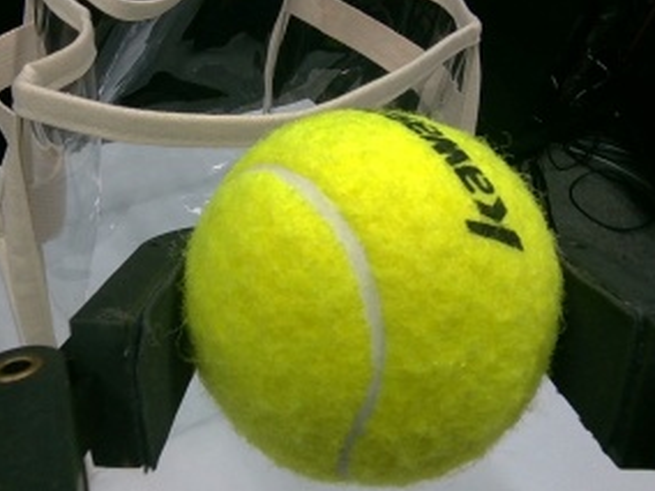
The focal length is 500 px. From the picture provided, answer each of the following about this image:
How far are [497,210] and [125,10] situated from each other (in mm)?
246

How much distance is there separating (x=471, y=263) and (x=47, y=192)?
0.508 ft

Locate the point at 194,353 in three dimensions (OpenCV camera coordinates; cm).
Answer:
(-2.2, 1.8, 8.4)

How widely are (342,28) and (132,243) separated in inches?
8.79

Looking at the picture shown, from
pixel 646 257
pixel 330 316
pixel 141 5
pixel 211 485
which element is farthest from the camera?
pixel 646 257

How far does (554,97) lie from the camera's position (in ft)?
5.458

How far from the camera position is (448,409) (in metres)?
0.069

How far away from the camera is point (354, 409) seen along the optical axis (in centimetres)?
6.8

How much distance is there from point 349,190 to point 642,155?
6.313ft

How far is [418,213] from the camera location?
2.57 inches

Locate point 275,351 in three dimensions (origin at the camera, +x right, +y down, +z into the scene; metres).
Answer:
(-0.007, 0.014, 0.069)

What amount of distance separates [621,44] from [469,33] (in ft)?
5.839

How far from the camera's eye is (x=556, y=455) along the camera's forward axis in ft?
1.037

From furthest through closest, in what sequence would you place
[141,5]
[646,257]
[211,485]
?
[646,257] > [211,485] > [141,5]

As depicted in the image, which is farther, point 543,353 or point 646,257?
point 646,257

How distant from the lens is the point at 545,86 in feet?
5.105

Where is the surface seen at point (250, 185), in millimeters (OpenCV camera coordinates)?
(-11, -9, 73)

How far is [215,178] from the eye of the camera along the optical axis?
44.8cm

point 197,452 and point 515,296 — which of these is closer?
point 515,296

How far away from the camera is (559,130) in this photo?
5.635 feet

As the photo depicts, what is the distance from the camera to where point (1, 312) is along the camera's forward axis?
0.327 metres

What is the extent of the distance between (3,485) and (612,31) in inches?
77.20
